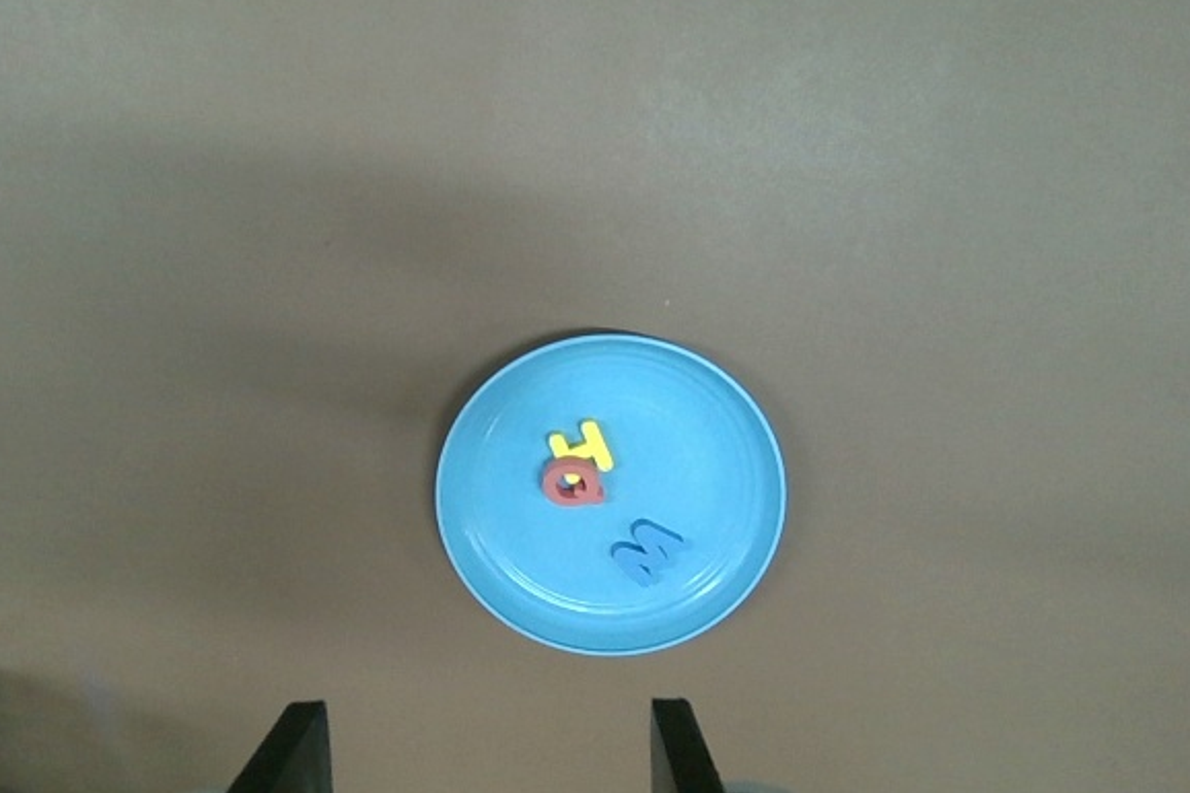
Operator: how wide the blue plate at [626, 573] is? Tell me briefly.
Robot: The width of the blue plate at [626, 573] is 0.196 m.
